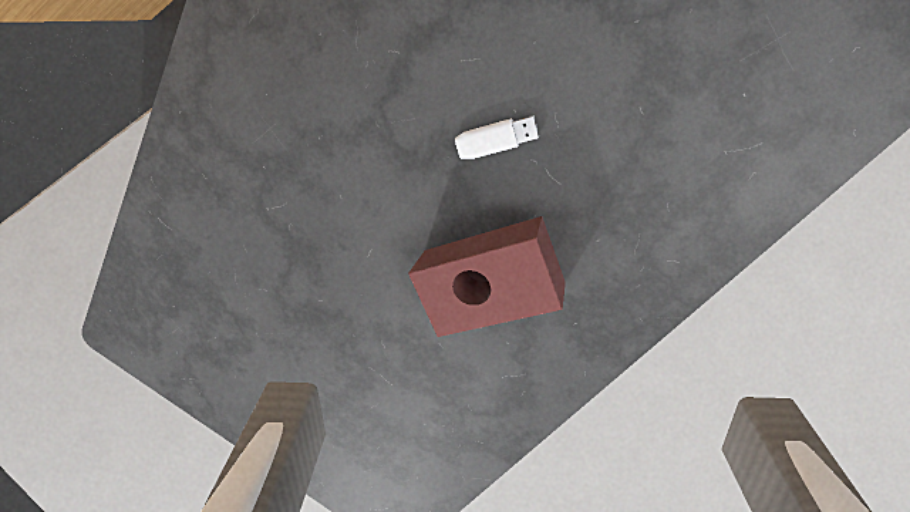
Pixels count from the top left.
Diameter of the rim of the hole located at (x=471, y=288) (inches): 0.9 in
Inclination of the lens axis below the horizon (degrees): 62 deg
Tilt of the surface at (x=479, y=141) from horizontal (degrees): 2 deg
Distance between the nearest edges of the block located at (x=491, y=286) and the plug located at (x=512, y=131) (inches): 1.7 in
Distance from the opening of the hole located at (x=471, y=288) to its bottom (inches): 1.2 in
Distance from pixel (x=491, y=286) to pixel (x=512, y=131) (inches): 3.4 in
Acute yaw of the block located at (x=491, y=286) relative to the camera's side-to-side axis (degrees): 22 deg
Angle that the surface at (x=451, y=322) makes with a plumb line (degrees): 90 deg
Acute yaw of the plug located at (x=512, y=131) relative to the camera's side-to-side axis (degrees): 18 deg
